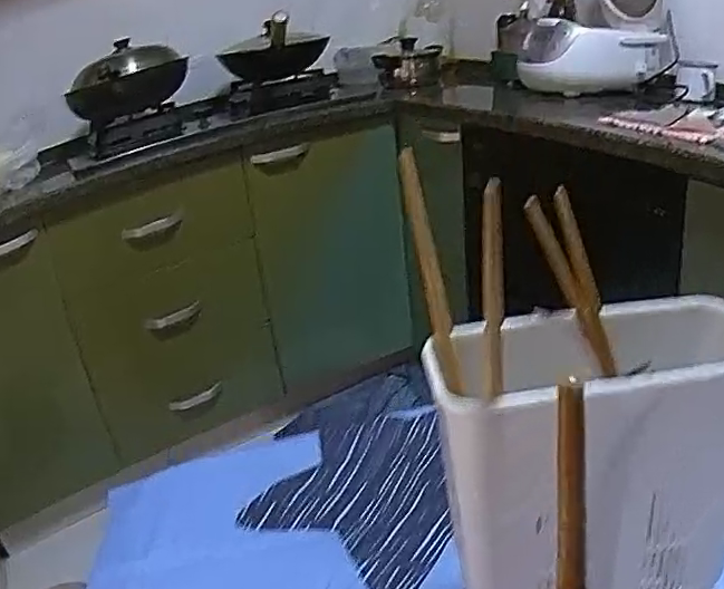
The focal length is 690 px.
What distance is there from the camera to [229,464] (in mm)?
509

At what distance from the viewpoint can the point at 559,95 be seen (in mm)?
1481

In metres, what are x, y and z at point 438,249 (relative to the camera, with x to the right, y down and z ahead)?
(0.186, -0.111, 1.698)

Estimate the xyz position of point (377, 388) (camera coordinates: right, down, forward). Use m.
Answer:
(0.044, 0.262, 1.923)

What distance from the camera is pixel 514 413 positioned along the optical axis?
0.243 metres

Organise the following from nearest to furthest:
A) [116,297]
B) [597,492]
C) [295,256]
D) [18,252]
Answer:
[597,492] → [18,252] → [116,297] → [295,256]

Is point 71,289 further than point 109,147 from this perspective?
No

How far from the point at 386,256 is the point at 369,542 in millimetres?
1457

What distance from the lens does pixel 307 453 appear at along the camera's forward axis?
19.78 inches

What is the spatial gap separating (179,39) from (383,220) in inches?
33.75

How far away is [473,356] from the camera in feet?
0.974

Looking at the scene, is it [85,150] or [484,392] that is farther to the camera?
[85,150]

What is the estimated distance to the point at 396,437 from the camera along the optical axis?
1.646ft

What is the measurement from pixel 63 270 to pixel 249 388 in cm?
59.7

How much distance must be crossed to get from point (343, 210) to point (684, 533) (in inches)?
58.96

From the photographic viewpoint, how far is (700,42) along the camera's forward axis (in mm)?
1439

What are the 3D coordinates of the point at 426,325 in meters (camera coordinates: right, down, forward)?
(0.180, 0.086, 1.902)

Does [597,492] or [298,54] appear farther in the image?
[298,54]

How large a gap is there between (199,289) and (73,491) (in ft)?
1.956

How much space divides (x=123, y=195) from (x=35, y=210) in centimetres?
20.3

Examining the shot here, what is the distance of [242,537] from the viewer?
0.431 metres

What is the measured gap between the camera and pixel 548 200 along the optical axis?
1.267m

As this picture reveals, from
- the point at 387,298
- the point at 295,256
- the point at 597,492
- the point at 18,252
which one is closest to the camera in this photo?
the point at 597,492
